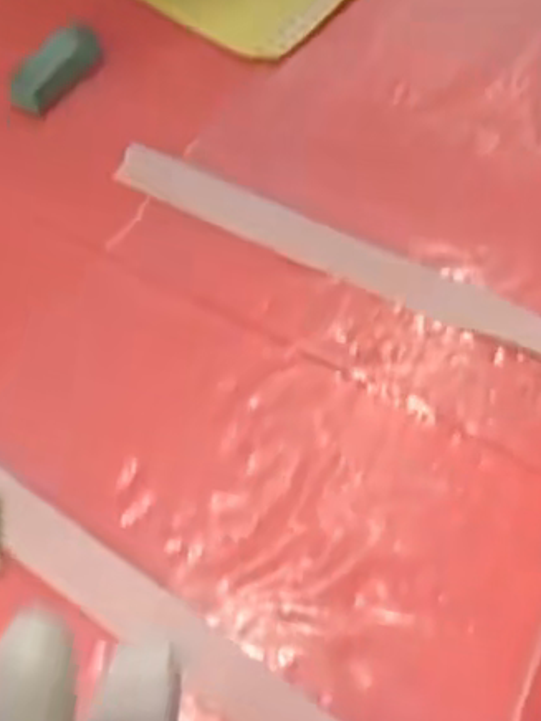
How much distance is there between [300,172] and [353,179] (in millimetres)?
20

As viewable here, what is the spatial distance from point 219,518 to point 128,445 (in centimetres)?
3.9

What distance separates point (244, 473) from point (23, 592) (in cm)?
7.7

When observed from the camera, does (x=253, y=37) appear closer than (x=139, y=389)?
No

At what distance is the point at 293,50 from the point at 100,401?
17.3 cm

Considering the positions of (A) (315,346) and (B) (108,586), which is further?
(A) (315,346)

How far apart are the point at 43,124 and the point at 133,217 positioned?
5.8cm

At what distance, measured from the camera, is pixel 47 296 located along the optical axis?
378 mm

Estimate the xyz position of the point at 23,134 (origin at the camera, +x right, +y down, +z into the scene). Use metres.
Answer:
(-0.096, -0.088, 0.414)

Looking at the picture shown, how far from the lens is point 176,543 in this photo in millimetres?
329

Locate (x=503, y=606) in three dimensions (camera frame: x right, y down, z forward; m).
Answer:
(0.069, 0.072, 0.322)

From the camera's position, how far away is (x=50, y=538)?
32.9 cm

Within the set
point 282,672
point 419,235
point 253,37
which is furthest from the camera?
point 253,37

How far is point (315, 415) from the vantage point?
0.352m

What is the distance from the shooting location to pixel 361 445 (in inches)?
13.72

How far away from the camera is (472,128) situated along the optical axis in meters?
0.419

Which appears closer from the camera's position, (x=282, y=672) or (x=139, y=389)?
(x=282, y=672)

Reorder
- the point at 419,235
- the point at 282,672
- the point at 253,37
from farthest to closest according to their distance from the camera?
1. the point at 253,37
2. the point at 419,235
3. the point at 282,672

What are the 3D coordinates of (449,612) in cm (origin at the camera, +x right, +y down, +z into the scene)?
(5.3, 7.5, 32.2)

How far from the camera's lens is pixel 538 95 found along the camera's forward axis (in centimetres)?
43.0

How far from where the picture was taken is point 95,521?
33.3cm

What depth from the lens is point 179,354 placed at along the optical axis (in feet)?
1.194

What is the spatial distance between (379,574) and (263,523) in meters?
0.038
